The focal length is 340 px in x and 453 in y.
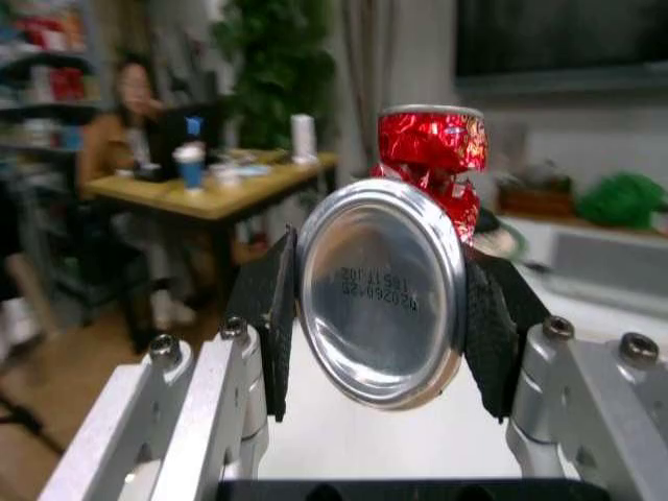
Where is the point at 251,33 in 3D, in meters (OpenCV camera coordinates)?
(-0.554, -1.119, 2.336)

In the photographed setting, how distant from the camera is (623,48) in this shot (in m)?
1.671

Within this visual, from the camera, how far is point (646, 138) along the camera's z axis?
179.2cm

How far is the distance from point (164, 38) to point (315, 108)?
1690 millimetres

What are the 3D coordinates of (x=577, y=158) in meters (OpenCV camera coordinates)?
(1.453, -0.406, 1.984)

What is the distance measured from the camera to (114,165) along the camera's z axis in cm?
180.2

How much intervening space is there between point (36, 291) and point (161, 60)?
6.489 ft

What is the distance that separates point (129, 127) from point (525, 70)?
7.283 ft

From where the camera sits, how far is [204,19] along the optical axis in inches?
120.73

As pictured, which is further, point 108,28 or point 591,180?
point 108,28

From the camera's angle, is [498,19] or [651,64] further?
[498,19]

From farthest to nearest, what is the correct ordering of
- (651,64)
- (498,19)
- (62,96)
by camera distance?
(62,96)
(498,19)
(651,64)

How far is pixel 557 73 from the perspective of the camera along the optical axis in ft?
6.035

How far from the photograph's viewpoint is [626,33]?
5.421 ft

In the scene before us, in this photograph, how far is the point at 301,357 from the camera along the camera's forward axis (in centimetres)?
44.8

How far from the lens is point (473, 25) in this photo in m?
2.015

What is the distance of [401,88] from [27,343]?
2.698 metres
